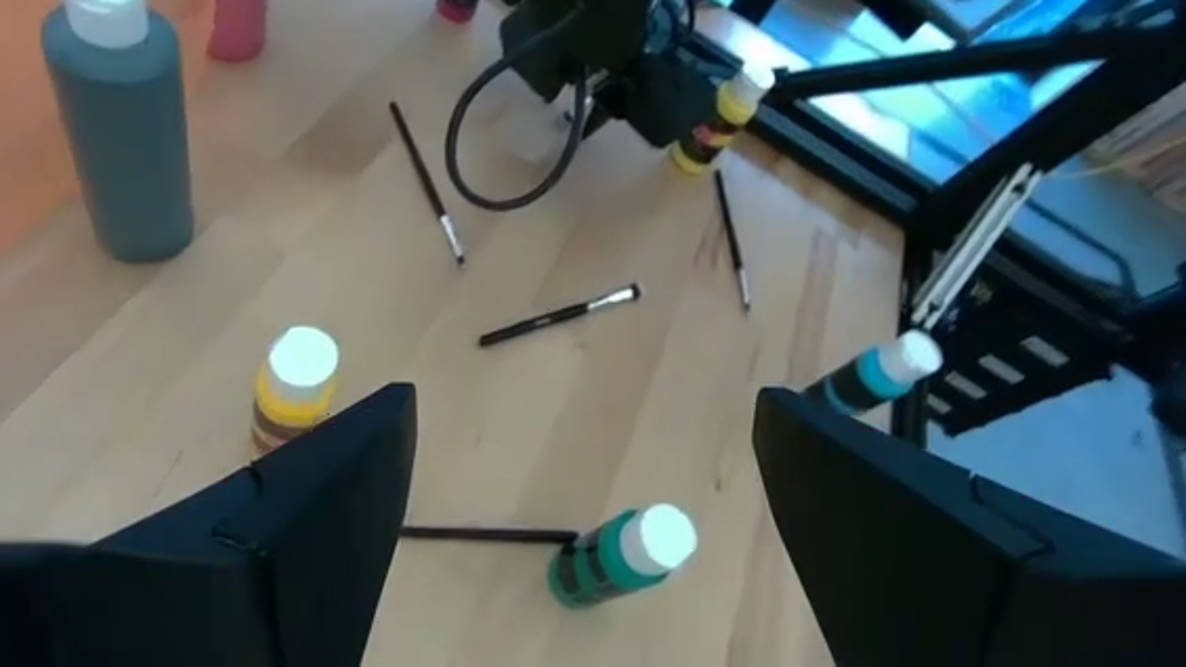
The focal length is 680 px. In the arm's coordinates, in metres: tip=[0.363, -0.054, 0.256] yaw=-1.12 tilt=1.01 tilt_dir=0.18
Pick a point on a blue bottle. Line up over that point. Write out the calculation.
Blue bottle: at (110, 40)
Going straight down, the gripper lands at: (327, 641)
Gap right in the image ≈ -0.136 m
Gap up in the image ≈ 0.183 m
Image right, in the arm's axes = (cos(yaw), sin(yaw)) = (cos(-1.12), sin(-1.12)) = (0.436, -0.900)
Image up, in the arm's axes = (-sin(yaw), cos(yaw)) = (0.900, 0.436)
Move = gap right * image right + gap up * image up = -0.136 * (0.436, -0.900) + 0.183 * (0.900, 0.436) = (0.105, 0.202) m
Goal = tip + move = (0.363, -0.054) + (0.105, 0.202) = (0.468, 0.148) m
Distance to move = sqrt(0.105^2 + 0.202^2) = 0.228 m
Lined up to begin with (within 0.02 m)? 0.228 >= 0.02, so no
